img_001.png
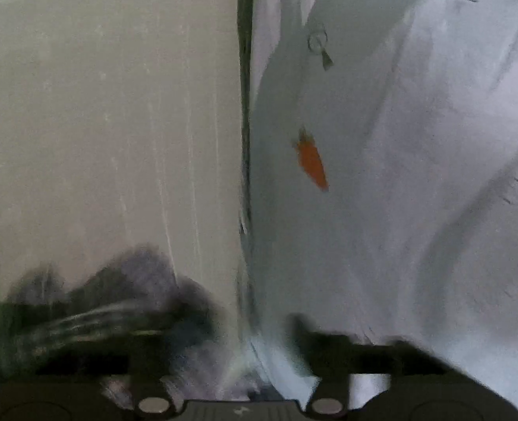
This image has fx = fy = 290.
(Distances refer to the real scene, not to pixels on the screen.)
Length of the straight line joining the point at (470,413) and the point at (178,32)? 33.8 cm
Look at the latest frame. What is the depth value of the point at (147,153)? 27.0 cm
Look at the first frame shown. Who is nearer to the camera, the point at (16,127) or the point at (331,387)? the point at (331,387)
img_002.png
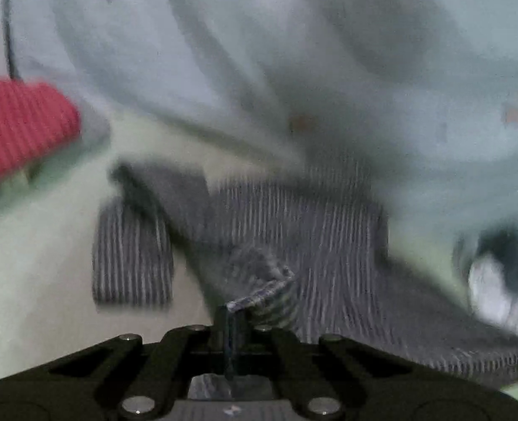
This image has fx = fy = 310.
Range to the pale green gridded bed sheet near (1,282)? 27.5 cm
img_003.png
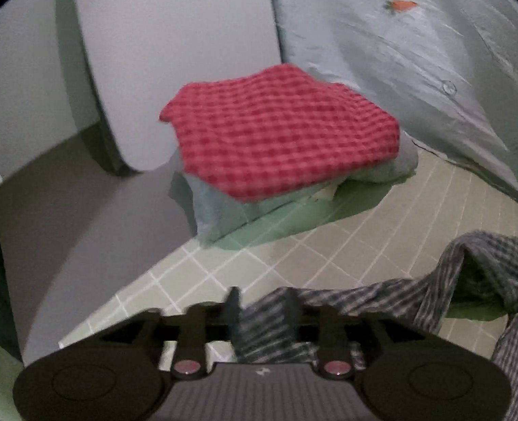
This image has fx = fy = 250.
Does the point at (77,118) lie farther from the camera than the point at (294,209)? yes
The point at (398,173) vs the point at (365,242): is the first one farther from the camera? yes
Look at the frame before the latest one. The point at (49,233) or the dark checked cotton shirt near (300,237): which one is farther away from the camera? the dark checked cotton shirt near (300,237)
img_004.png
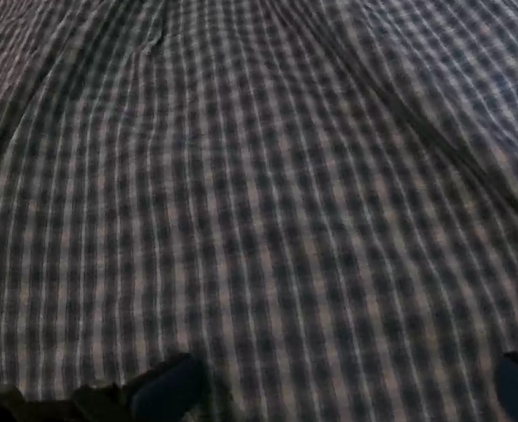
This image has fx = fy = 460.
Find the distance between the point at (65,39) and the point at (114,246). 14.4 cm
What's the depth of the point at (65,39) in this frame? 24.5 cm
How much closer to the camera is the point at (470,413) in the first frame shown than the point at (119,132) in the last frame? 17.0 cm
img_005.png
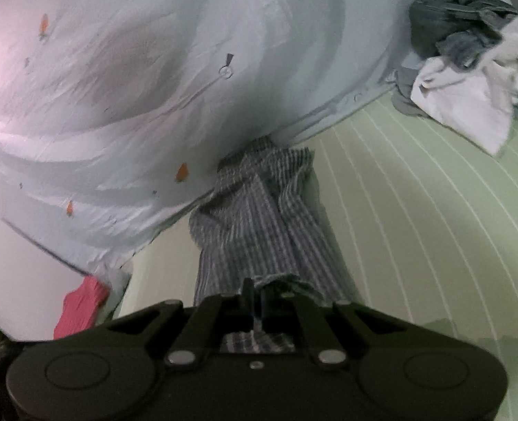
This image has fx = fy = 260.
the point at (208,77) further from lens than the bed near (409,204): yes
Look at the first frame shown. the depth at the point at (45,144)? 17.5 cm
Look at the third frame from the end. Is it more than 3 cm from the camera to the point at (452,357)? yes
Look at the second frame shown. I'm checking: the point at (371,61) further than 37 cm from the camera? yes
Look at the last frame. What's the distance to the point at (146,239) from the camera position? 76.2 cm
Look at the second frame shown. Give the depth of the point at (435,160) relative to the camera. 56.0 cm
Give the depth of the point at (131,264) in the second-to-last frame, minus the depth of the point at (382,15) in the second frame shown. -24.2 cm
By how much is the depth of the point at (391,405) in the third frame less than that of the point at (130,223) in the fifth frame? 68.8 cm
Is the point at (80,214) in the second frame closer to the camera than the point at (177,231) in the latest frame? yes
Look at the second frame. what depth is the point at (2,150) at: 31.8 cm
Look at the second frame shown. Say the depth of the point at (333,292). 42.4 cm
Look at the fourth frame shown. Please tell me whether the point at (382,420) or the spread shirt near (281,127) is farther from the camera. the spread shirt near (281,127)
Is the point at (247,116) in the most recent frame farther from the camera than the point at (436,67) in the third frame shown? yes
